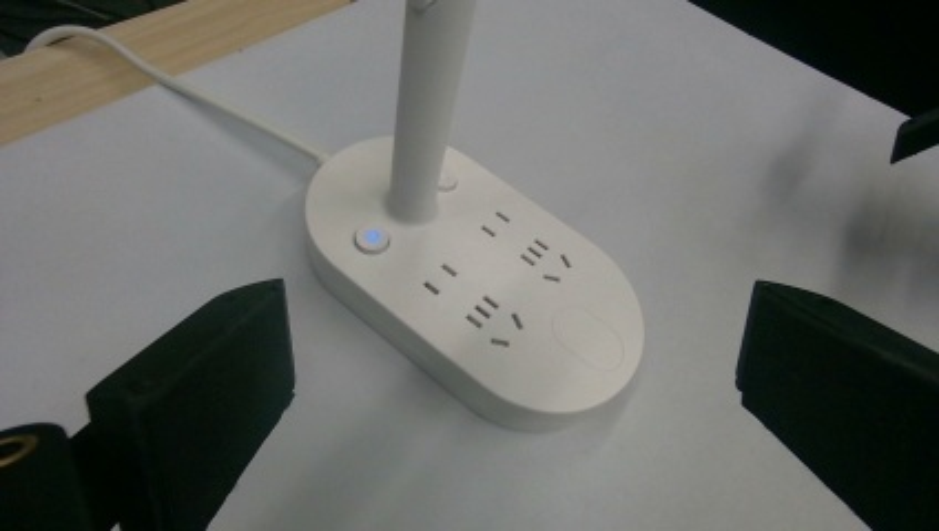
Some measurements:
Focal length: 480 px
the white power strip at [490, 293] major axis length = 17.3 centimeters.
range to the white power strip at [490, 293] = 21.8 centimeters.
